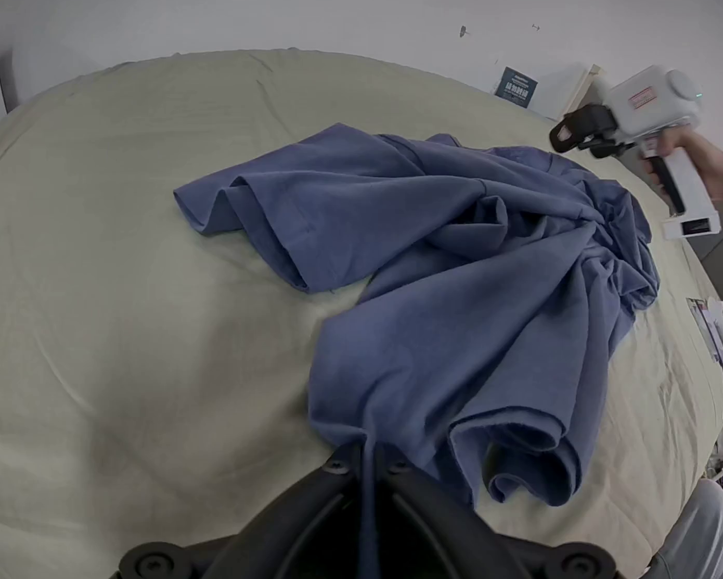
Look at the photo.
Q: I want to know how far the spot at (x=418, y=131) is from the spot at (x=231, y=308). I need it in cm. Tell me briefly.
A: It's about 30.6 cm.
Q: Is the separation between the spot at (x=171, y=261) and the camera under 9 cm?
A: No
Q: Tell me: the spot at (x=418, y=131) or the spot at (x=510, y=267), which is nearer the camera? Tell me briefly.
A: The spot at (x=510, y=267), by the look of it.
